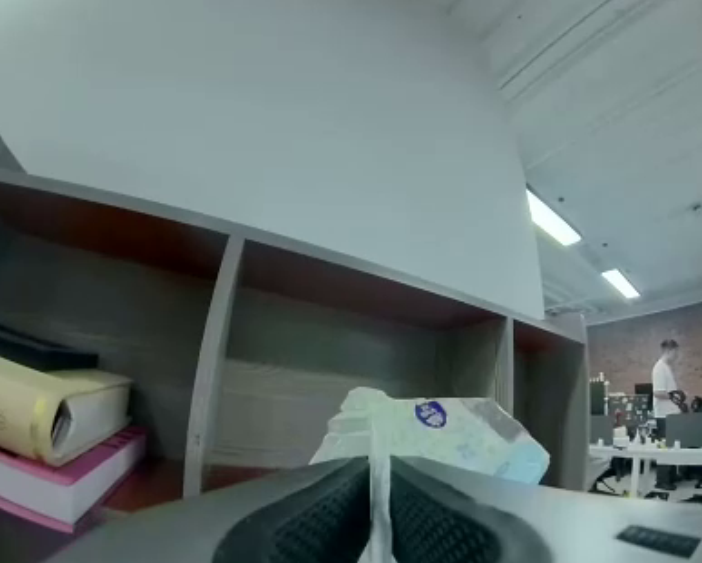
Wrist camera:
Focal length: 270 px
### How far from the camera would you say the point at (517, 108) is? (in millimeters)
1413

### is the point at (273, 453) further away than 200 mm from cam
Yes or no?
yes

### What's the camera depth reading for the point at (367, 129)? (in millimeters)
508

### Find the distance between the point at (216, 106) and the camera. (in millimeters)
392

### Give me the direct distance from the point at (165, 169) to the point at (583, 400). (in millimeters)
757

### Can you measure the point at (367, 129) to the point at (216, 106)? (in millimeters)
271

